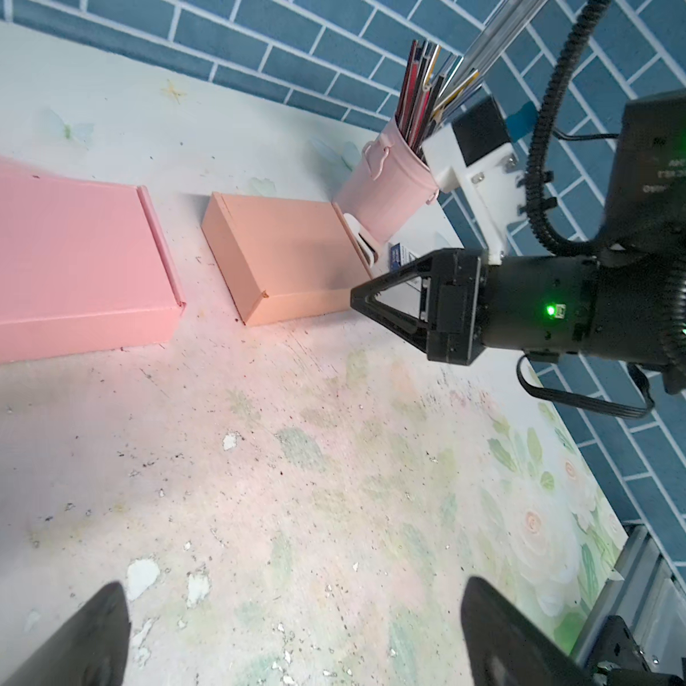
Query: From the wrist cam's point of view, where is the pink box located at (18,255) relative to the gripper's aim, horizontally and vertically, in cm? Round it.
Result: 16 centimeters left, 4 centimeters up.
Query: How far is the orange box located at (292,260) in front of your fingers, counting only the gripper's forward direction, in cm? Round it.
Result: 30 centimeters.
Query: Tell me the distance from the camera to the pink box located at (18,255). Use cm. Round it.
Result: 23 centimeters.
